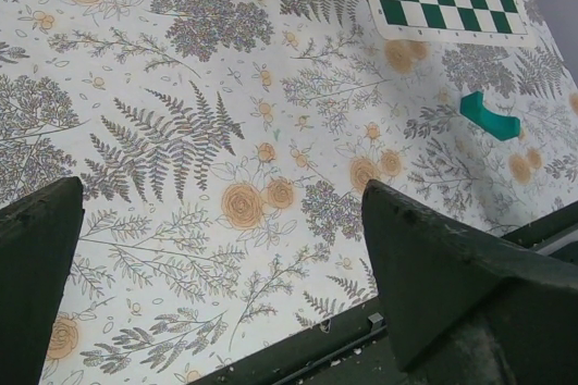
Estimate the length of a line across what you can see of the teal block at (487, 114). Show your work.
True size ≈ 8.6 cm
Edges: (463, 97), (518, 137)
Apparent size = √((518 − 463)² + (137 − 97)²) = 68 px
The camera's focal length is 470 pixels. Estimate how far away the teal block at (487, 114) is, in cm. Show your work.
Depth = focal length × true size / apparent size = 470 × 8.6 / 68 = 59.4 cm
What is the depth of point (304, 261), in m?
0.413
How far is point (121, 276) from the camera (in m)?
0.342
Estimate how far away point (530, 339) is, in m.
0.066
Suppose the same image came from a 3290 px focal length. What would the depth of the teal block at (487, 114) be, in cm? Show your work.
Depth = focal length × true size / apparent size = 3290 × 8.6 / 68 = 416.1 cm
